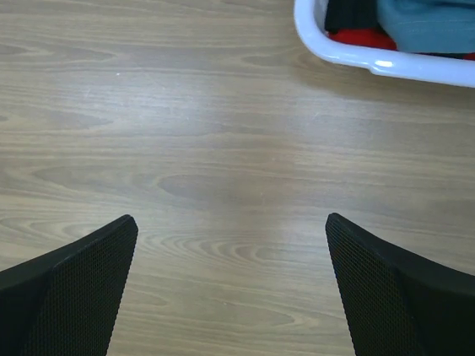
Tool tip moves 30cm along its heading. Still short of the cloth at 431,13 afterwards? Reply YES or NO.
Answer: NO.
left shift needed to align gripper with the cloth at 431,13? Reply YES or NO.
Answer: NO.
